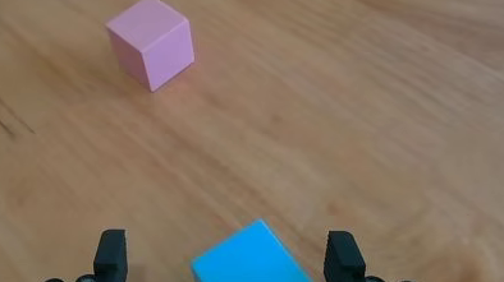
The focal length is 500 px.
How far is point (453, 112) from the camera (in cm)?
23.4
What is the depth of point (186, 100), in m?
0.26
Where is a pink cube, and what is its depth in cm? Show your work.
Pixel: (151, 42)
Endpoints: (131, 7), (176, 74)
Size in pixels = √((176 - 131)² + (74 - 7)²) = 81 px
Real size ≈ 4.1 cm
Depth = focal length · real size / size in pixels = 500 · 4.1 / 81 = 25.3 cm
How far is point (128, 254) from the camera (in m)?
0.21
